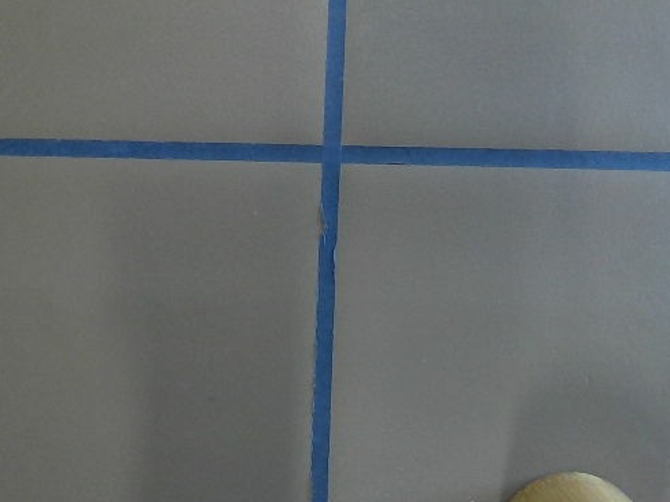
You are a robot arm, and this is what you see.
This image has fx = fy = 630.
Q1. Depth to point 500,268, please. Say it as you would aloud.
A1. Fourteen inches.

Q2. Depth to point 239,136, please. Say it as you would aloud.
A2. Fourteen inches.

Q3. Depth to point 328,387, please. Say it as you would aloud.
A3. Fourteen inches.

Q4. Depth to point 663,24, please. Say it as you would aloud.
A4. Fourteen inches.

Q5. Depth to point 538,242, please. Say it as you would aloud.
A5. Fourteen inches.

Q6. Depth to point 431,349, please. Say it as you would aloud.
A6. Fourteen inches.

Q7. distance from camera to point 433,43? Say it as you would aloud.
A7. Fourteen inches.

